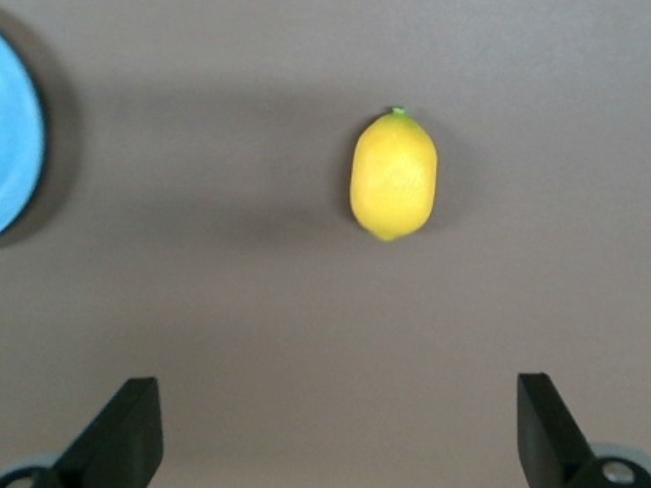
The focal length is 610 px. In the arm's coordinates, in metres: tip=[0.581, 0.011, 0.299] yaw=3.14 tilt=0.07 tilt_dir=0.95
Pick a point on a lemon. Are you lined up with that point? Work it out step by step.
Lemon: pixel (392, 190)
Going straight down, the gripper lands at: (375, 185)
Error right in the picture ≈ 0.012 m
Error up in the picture ≈ -0.003 m
Picture right, in the arm's axes = (cos(yaw), sin(yaw)) = (cos(3.14), sin(3.14)) = (-1.000, 0.002)
Picture up, in the arm's axes = (-sin(yaw), cos(yaw)) = (-0.002, -1.000)
Move = error right × picture right + error up × picture up = 0.012 × (-1.000, 0.002) + (-0.003) × (-0.002, -1.000) = (-0.012, 0.003) m
Goal = tip + move = (0.581, 0.011) + (-0.012, 0.003) = (0.569, 0.014) m
Distance to move = √((-0.012)² + 0.003²) = 0.012 m
Lined up (within 0.02 m)? 0.012 < 0.02, so yes
